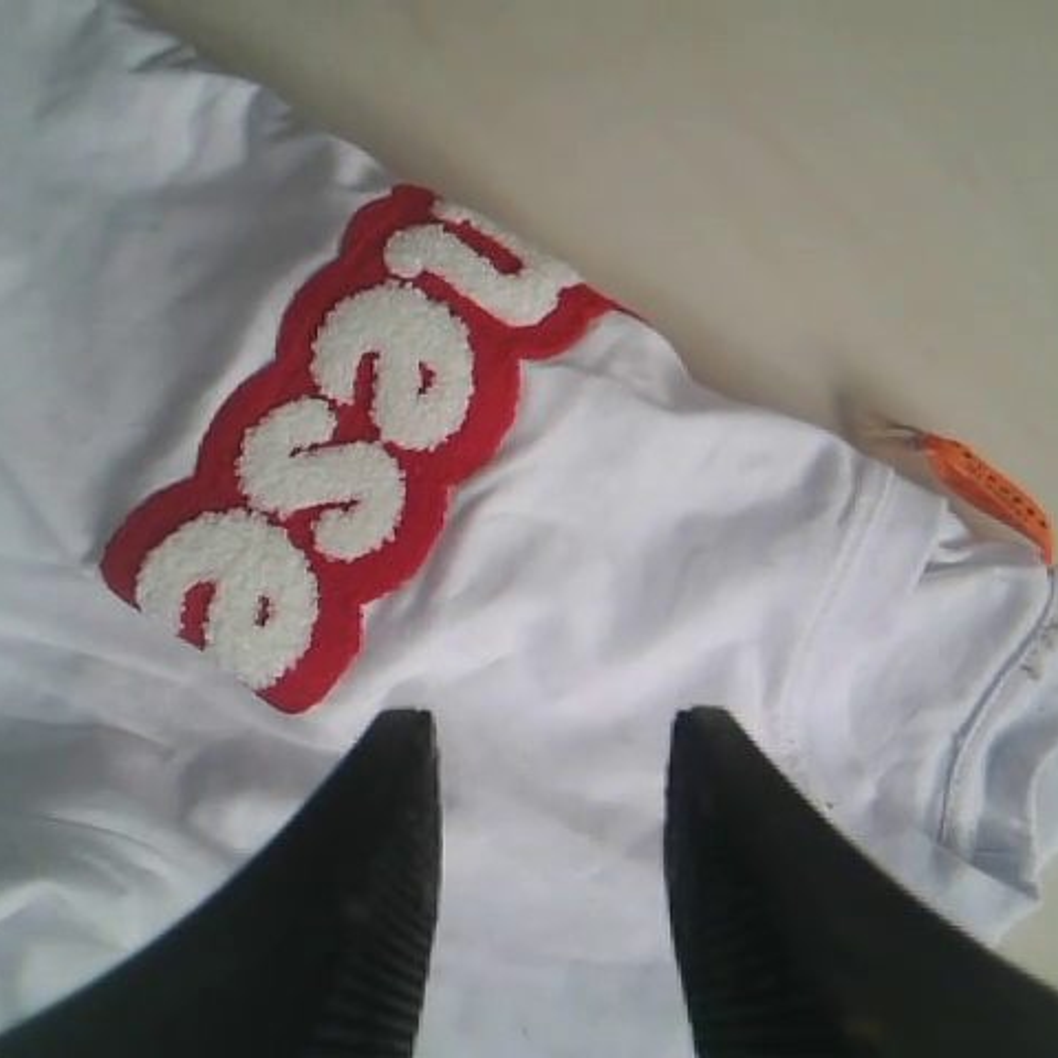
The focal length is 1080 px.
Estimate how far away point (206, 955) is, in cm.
7.1
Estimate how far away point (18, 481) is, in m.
0.284
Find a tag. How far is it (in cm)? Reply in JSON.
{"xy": [992, 497], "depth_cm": 31.3}
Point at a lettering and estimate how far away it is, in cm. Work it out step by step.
Position in the image: (344, 433)
Edge pixels: (199, 648), (503, 243)
Apparent span = sqrt((503 - 199)^2 + (648 - 243)^2) = 506 px
Physical span: about 13.0 cm
Depth = focal length * physical span / apparent span = 1080 * 13.0 / 506 = 27.7 cm
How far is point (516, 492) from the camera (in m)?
0.279
